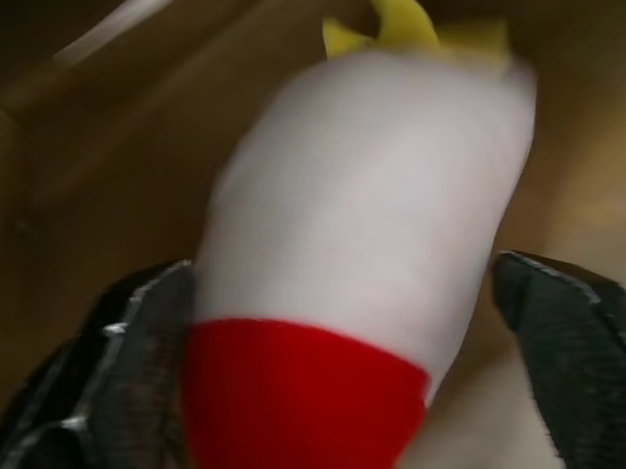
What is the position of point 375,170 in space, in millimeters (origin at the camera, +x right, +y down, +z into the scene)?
(12, -12, 96)

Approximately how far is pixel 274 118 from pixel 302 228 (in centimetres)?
3.4

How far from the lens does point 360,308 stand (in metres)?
0.087

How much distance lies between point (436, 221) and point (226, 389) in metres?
0.050

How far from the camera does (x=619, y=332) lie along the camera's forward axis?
6.8 cm

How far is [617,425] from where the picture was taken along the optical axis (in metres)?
0.068

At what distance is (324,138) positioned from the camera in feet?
0.328

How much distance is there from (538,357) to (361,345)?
1.22 inches

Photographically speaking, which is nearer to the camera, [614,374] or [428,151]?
[614,374]

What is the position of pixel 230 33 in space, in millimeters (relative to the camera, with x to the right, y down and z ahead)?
(-32, -78, 189)

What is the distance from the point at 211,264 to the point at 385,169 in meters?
0.040

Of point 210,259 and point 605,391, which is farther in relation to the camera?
point 210,259

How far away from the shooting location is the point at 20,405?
6.0 cm

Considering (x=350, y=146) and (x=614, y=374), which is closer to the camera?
(x=614, y=374)

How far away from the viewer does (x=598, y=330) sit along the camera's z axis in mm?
71

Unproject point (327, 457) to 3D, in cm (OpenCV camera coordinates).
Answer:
(0.2, 3.8, 8.5)

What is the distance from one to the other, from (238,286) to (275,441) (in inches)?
1.11

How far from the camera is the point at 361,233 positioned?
9.1cm

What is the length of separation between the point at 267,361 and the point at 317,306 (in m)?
0.013

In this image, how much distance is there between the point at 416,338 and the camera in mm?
91

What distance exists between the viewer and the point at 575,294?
0.254 ft
